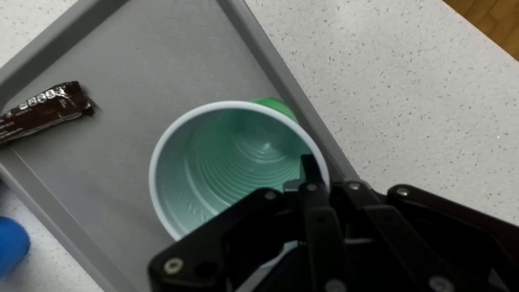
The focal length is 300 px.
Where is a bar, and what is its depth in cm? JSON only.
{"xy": [44, 107], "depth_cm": 27.5}
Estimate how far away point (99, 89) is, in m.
0.295
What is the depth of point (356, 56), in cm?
27.9
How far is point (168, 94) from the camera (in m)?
0.293
